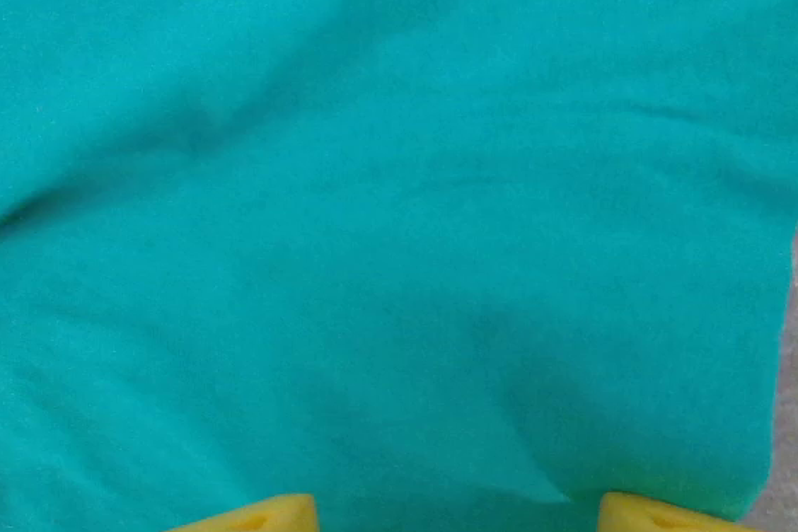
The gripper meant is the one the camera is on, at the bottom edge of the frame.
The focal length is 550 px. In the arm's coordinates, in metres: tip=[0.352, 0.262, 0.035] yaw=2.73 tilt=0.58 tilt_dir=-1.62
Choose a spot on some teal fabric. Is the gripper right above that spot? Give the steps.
Teal fabric: pixel (423, 231)
Spot straight below the gripper: (472, 501)
Error right in the image ≈ -0.009 m
Error up in the image ≈ 0.053 m
Image right, in the arm's axes = (cos(yaw), sin(yaw)) = (cos(2.73), sin(2.73)) = (-0.916, 0.400)
Image up, in the arm's axes = (-sin(yaw), cos(yaw)) = (-0.400, -0.916)
Move = error right · image right + error up · image up = -0.009 · (-0.916, 0.400) + 0.053 · (-0.400, -0.916) = (-0.013, -0.052) m
New position = tip + move = (0.352, 0.262) + (-0.013, -0.052) = (0.339, 0.210) m
Length of the move = √((-0.013)² + (-0.052)²) = 0.054 m
Lined up (within 0.02 m)? 0.054 ≥ 0.02, so no
